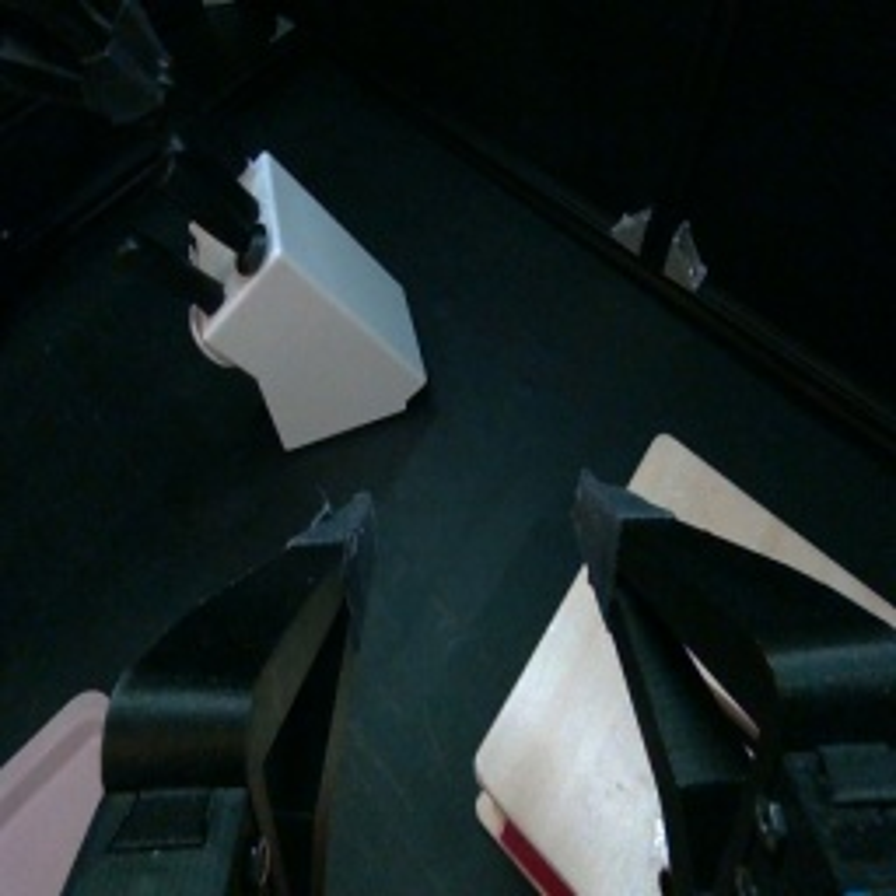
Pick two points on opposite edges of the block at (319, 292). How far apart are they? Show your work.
Real span ≈ 9.4 cm
Opposite edges: (243, 369), (361, 250)
Span in pixels = √((361 - 243)² + (369 - 250)²) = 168 px
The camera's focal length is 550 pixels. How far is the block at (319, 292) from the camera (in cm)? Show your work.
Depth = focal length × real span / span in pixels = 550 × 9.4 / 168 = 30.8 cm
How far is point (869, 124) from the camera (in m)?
0.271
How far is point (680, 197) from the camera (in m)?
0.357
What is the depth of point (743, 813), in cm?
8.1
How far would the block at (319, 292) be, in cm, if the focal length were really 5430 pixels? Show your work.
Depth = focal length × real span / span in pixels = 5430 × 9.4 / 168 = 303.8 cm
